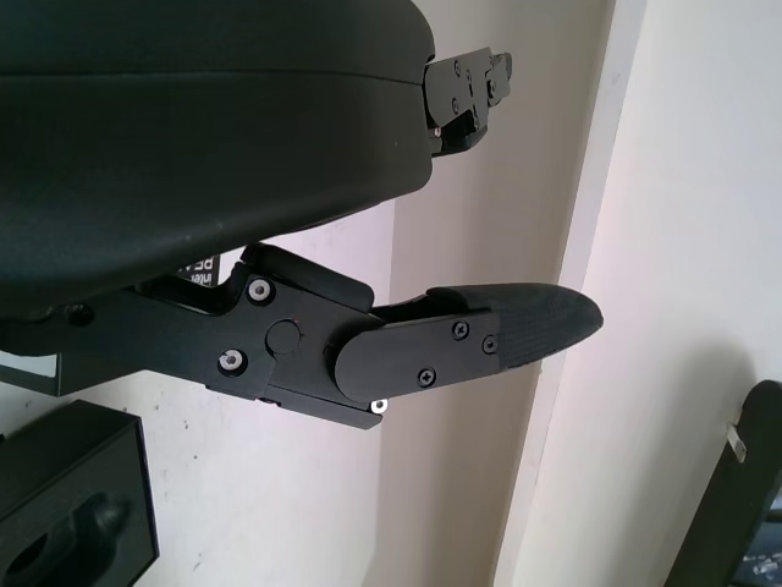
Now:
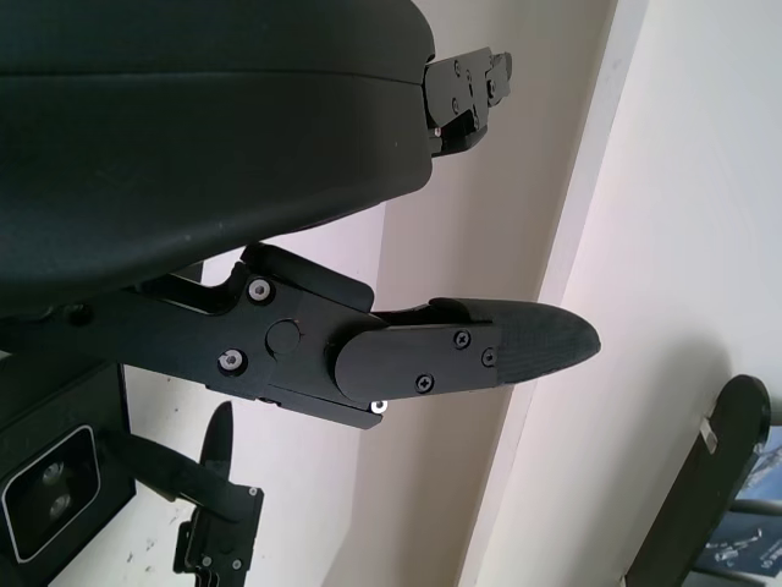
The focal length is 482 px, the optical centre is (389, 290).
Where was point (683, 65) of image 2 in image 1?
[684, 73]
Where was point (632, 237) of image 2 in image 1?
[643, 247]
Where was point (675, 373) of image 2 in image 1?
[697, 381]
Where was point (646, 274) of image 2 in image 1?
[661, 283]
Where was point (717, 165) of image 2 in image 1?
[726, 170]
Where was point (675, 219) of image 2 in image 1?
[686, 226]
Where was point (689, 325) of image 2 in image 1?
[709, 332]
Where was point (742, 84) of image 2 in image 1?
[745, 89]
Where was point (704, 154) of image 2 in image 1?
[711, 160]
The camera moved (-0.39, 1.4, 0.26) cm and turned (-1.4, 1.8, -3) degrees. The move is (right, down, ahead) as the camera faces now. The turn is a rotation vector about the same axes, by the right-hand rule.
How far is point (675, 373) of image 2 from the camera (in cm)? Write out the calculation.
Same point in image 1: (697, 381)
Lens distortion: small
Corrected for the turn = (697, 381) rotated by (1.4, -1.8, 3) degrees = (670, 382)
Disparity in y = 382 − 373 = 9 px, too small to triangulate
Estimated depth ≈ 66.7 cm
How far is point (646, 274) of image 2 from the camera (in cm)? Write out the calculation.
Same point in image 1: (661, 283)
Lens distortion: small
Corrected for the turn = (661, 283) rotated by (1.4, -1.8, 3) degrees = (642, 285)
Disparity in y = 285 − 274 = 11 px
Pixels from centre = 285 − 290 = -5 px
Depth = (focal length × move down − pixels from centre × move ahead) ÷ disparity = (482 × 1.4 − (-5) × 0.26) ÷ 11 = (674.8 − (-1.3)) ÷ 11 = 676.1 ÷ 11 = 61.5 cm
